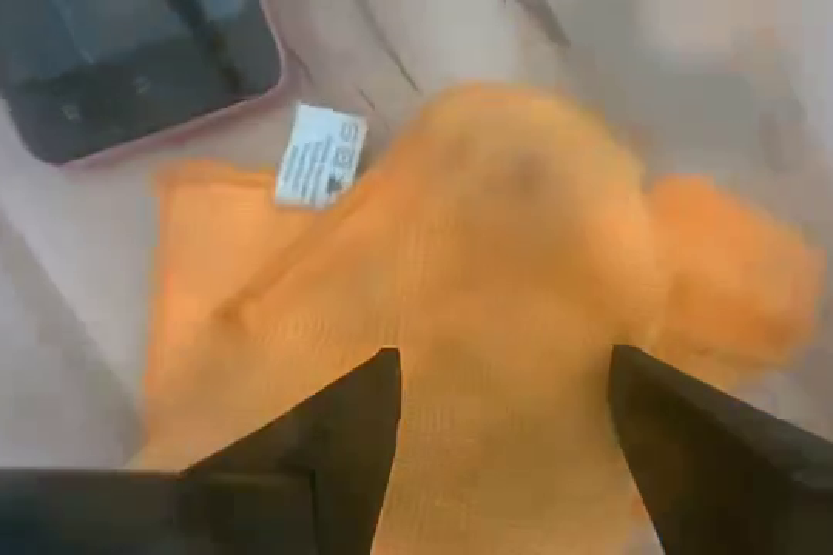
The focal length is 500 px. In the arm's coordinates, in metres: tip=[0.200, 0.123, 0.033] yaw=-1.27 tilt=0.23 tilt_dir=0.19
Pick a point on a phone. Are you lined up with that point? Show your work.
Phone: pixel (114, 70)
Going straight down, the gripper lands at: (497, 344)
Offset right in the picture ≈ -0.110 m
Offset up in the picture ≈ 0.075 m
Picture right, in the arm's axes = (cos(yaw), sin(yaw)) = (cos(-1.27), sin(-1.27)) = (0.296, -0.955)
Picture up, in the arm's axes = (-sin(yaw), cos(yaw)) = (0.955, 0.296)
Move = offset right × picture right + offset up × picture up = -0.110 × (0.296, -0.955) + 0.075 × (0.955, 0.296) = (0.039, 0.127) m
Goal = tip + move = (0.200, 0.123) + (0.039, 0.127) = (0.239, 0.250) m
Distance to move = √(0.039² + 0.127²) = 0.133 m
Lined up (within 0.02 m)? 0.133 ≥ 0.02, so no
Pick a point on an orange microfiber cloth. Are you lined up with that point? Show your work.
Orange microfiber cloth: pixel (495, 259)
Going straight down, the gripper lands at: (497, 344)
Offset right in the picture ≈ 0.000 m
Offset up in the picture ≈ 0.021 m
Picture right, in the arm's axes = (cos(yaw), sin(yaw)) = (cos(-1.27), sin(-1.27)) = (0.296, -0.955)
Picture up, in the arm's axes = (-sin(yaw), cos(yaw)) = (0.955, 0.296)
Move = offset right × picture right + offset up × picture up = 0.000 × (0.296, -0.955) + 0.021 × (0.955, 0.296) = (0.020, 0.006) m
Goal = tip + move = (0.200, 0.123) + (0.020, 0.006) = (0.220, 0.129) m
Distance to move = √(0.020² + 0.006²) = 0.021 m
Lined up (within 0.02 m)? 0.021 ≥ 0.02, so no
